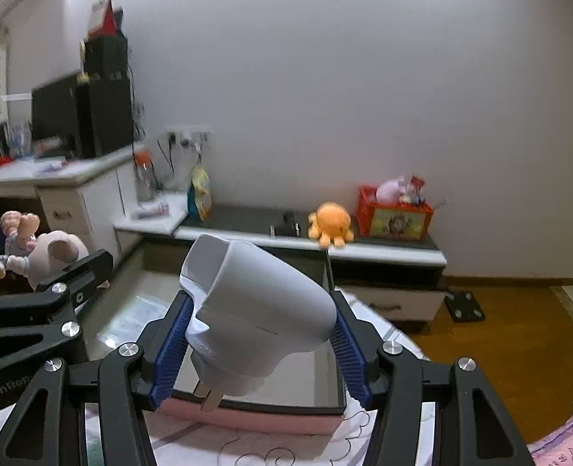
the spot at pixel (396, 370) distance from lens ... 66 millimetres
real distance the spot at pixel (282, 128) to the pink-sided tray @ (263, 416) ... 1165 millimetres
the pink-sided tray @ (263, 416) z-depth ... 175 millimetres
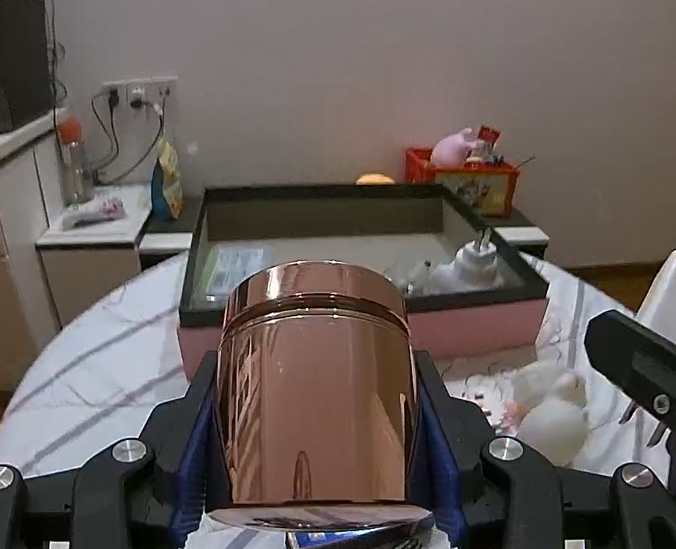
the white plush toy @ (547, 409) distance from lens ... 246 millimetres
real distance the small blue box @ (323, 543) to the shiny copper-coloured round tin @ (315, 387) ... 158 millimetres
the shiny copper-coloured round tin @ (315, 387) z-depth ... 77 millimetres
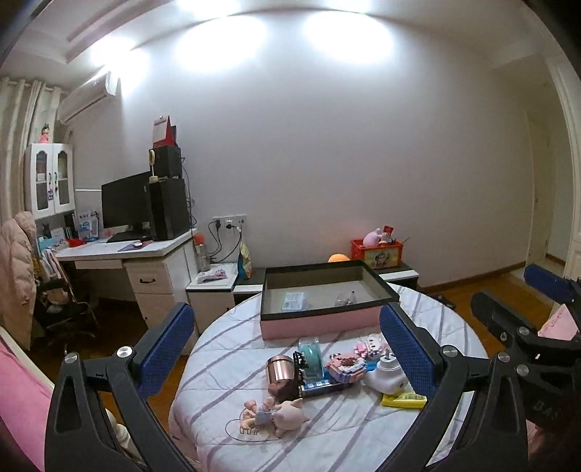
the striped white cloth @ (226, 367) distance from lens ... 316 millimetres
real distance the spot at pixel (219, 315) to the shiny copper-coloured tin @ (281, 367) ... 1099 millimetres
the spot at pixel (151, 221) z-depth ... 1166 millimetres
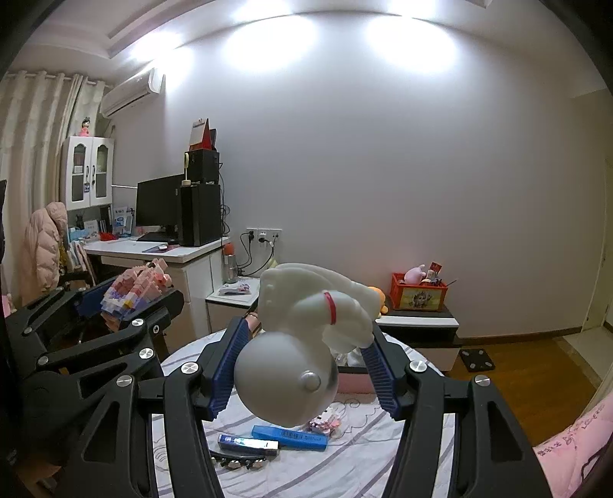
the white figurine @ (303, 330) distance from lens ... 89 millimetres
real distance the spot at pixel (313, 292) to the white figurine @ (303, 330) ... 16 millimetres
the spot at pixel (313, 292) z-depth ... 96 millimetres
